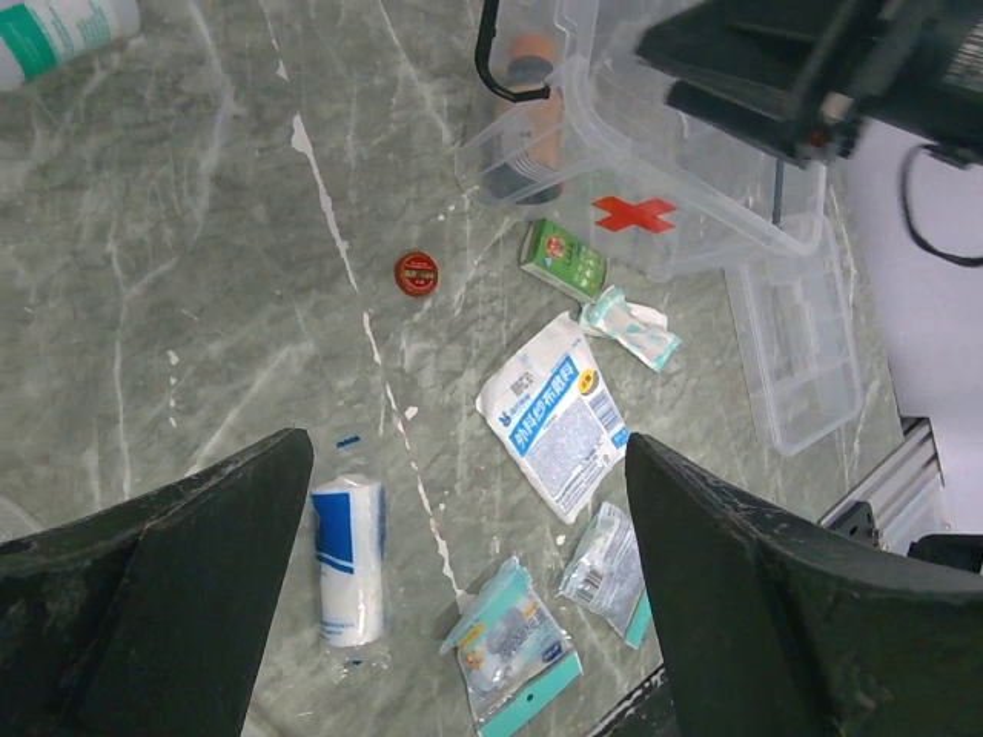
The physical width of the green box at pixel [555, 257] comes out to 0.035 m.
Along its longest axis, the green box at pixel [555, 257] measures 0.062 m.
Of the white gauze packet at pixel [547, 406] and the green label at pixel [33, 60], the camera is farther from the white gauze packet.
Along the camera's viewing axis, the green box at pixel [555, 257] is 0.396 m out.
